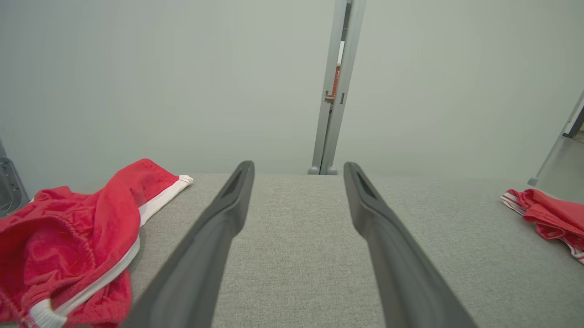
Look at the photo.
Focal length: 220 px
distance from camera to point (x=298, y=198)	377 mm
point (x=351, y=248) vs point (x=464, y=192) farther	point (x=464, y=192)
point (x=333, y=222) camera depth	328 mm
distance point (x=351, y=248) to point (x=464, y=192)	348 mm
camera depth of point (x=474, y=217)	377 mm
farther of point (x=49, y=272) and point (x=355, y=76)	point (x=355, y=76)
